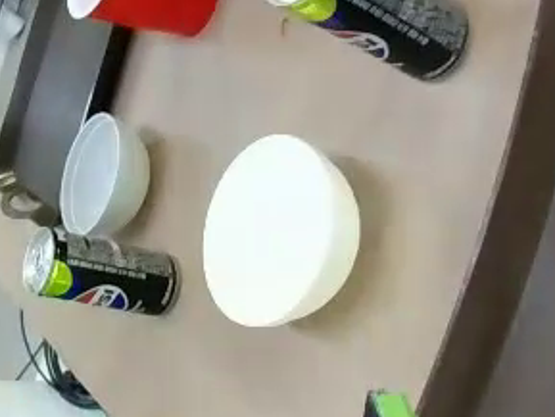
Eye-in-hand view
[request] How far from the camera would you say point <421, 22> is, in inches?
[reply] It's roughly 13.6 inches from the lens.
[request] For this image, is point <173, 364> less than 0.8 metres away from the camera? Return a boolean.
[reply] true
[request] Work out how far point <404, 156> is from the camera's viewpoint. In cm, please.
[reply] Looks like 39.7 centimetres.
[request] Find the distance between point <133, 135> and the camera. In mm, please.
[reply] It's roughly 577 millimetres from the lens.
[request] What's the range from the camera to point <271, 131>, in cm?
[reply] It's roughly 49.2 centimetres from the lens.
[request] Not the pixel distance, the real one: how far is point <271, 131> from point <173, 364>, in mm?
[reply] Straight line: 193 millimetres.
